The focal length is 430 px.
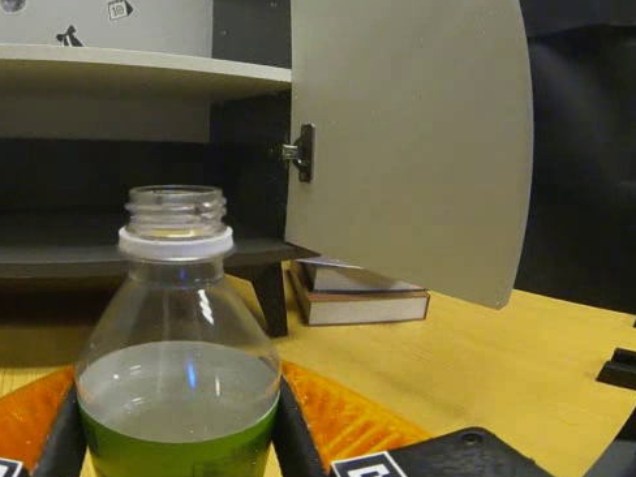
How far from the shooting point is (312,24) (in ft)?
1.237

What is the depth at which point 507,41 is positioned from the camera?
0.225 m

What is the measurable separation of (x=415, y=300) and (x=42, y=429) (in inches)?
20.96

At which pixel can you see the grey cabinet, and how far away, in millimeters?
[59, 69], 303 millimeters

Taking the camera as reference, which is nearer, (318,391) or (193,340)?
(193,340)

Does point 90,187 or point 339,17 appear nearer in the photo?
point 339,17

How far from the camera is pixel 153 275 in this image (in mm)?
108

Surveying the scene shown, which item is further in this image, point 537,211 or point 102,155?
point 537,211

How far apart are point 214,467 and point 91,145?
0.583 metres

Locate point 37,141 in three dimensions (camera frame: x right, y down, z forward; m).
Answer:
(-0.394, -0.152, 0.487)

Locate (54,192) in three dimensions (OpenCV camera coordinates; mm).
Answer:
(-383, -70, 527)

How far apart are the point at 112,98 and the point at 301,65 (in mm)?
305

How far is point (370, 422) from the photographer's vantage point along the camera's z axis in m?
0.111

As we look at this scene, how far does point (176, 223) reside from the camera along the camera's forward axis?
0.353ft

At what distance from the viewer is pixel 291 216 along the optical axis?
1.457 feet

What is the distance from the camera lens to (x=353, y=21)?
0.333 m

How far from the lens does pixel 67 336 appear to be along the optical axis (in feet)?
1.369

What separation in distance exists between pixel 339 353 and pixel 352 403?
0.374 m

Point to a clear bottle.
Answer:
(175, 435)
